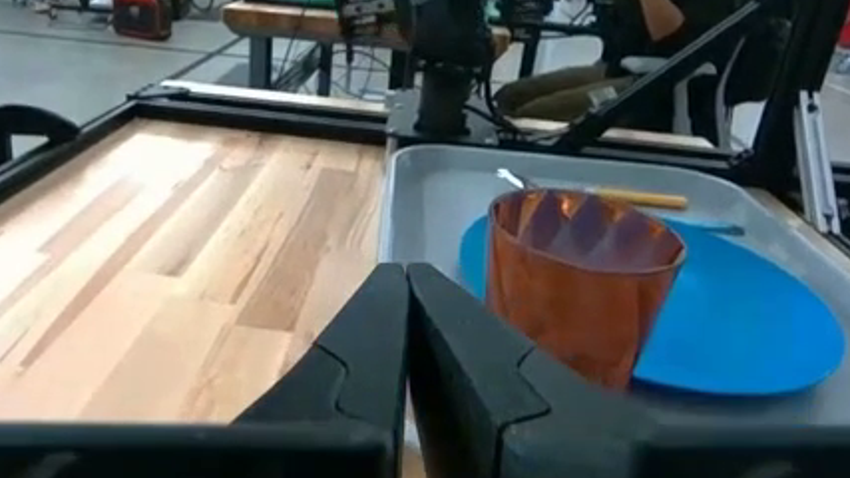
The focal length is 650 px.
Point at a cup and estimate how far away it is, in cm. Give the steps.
Position in the image: (566, 273)
Edge pixels: (490, 239), (656, 313)
Apparent size = sqrt((656 - 490)^2 + (313 - 239)^2) = 182 px
Real size: about 8.1 cm
Depth = focal length * real size / apparent size = 650 * 8.1 / 182 = 28.9 cm
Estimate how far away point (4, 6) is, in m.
5.499
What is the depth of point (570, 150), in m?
0.726
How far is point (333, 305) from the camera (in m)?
0.442
